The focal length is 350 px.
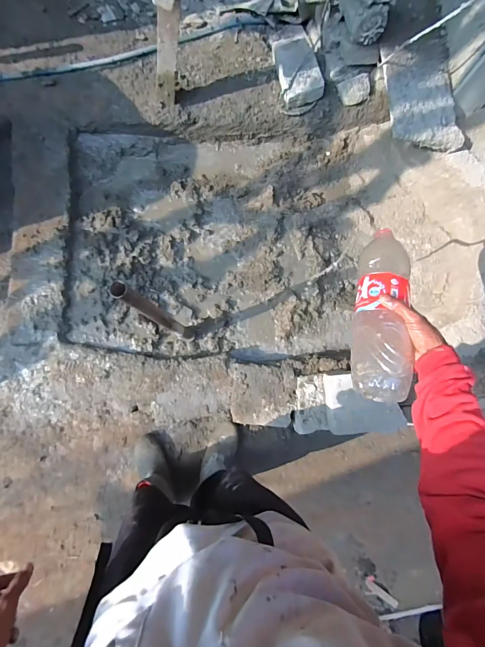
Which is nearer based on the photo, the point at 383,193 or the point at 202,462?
the point at 202,462

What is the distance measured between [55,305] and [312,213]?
40.51 inches

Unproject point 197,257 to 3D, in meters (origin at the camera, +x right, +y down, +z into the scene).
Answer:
(-0.181, -0.265, 1.382)

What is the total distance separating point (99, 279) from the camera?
1.25 m

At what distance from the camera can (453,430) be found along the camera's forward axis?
418 millimetres

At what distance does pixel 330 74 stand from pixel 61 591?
2106 millimetres

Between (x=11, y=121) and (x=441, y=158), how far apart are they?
5.163 ft

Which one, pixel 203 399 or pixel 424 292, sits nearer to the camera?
pixel 203 399

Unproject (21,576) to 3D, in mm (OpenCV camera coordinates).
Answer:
(-312, 356, 487)

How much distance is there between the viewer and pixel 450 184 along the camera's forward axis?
1259 mm

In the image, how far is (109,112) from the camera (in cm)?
129.5

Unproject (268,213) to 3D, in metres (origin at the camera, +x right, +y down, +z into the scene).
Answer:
(0.100, -0.428, 1.343)

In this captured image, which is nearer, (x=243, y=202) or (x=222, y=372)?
(x=222, y=372)

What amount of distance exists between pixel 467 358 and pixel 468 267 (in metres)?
0.34

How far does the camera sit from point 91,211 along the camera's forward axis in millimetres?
1320

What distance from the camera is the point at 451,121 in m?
1.26

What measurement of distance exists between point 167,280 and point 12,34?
1.05 meters

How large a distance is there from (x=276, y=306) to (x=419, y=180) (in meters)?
0.75

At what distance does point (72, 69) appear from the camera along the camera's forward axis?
4.233 feet

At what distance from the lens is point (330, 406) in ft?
3.81

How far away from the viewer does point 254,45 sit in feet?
4.45
